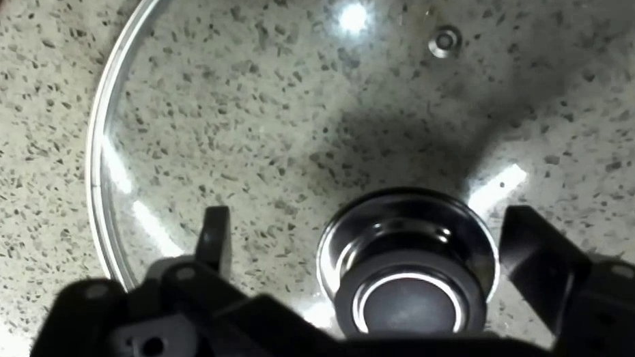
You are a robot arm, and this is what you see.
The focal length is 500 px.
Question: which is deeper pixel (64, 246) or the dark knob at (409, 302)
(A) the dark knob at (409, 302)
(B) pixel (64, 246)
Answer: (B) pixel (64, 246)

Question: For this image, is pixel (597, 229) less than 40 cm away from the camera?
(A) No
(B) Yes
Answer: (B) Yes

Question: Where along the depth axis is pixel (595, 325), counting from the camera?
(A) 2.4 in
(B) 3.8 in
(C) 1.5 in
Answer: (B) 3.8 in

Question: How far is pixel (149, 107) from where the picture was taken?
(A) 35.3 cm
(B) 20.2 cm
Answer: (B) 20.2 cm

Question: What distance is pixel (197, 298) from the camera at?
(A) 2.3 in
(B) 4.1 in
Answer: (B) 4.1 in

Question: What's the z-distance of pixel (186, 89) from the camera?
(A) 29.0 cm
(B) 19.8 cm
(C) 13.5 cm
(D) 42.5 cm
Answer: (B) 19.8 cm

